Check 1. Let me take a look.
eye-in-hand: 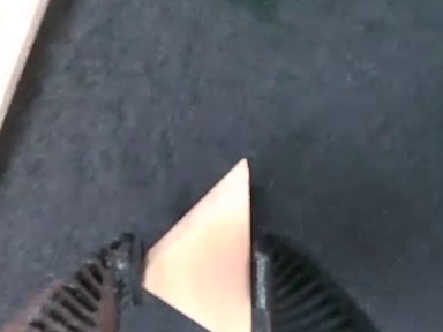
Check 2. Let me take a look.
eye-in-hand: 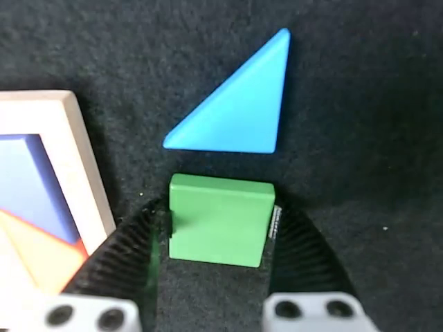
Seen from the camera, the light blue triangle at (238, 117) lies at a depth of 4 in.
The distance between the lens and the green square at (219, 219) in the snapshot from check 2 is 4 in.
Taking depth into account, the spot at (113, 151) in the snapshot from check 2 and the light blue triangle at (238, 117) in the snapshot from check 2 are 2 in apart.
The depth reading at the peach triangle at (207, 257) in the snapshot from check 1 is 5 in.
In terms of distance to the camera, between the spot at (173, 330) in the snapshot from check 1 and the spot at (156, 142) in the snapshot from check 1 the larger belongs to the spot at (173, 330) in the snapshot from check 1.
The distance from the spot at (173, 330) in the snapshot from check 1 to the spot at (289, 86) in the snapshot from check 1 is 3 in.
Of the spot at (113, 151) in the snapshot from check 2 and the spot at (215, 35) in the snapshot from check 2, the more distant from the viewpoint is the spot at (113, 151) in the snapshot from check 2.
